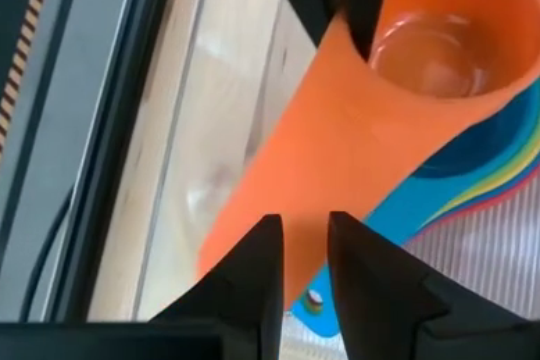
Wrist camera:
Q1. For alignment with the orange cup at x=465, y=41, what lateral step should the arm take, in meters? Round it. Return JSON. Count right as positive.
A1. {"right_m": 0.06}

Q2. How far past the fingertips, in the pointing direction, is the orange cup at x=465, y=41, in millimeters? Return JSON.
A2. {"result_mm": 62}

